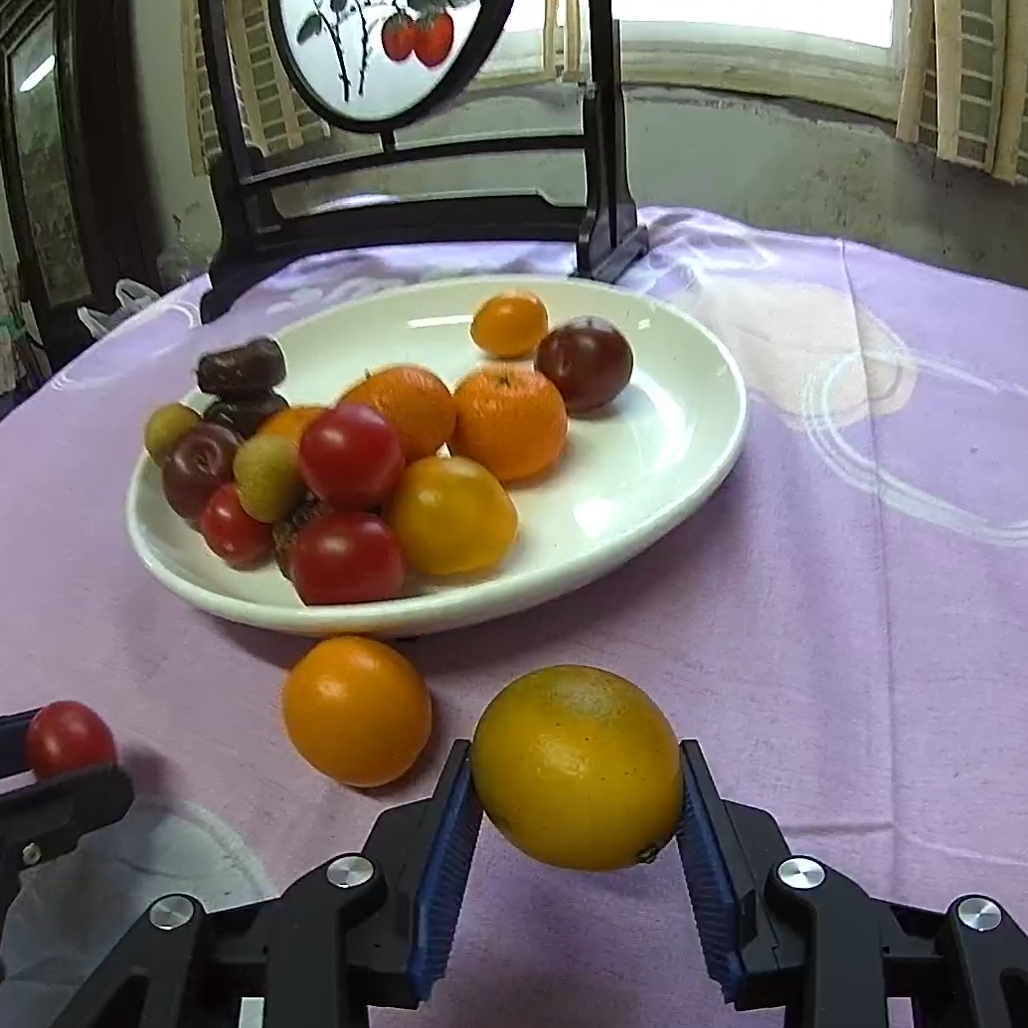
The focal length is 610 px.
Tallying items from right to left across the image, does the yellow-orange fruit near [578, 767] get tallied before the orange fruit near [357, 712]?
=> Yes
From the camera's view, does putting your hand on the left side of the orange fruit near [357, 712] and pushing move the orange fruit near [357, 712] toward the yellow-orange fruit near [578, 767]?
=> Yes
